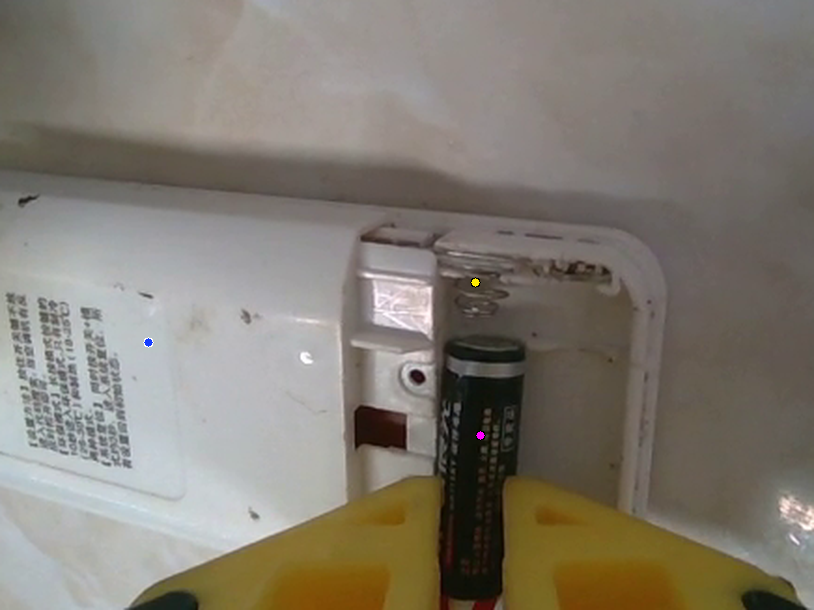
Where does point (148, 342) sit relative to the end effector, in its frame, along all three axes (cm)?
left 4.4 / up 1.6 / forward 1.5
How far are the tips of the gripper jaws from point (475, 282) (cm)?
3.0
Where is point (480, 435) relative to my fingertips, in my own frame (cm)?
right 0.1 / up 1.2 / forward 0.1
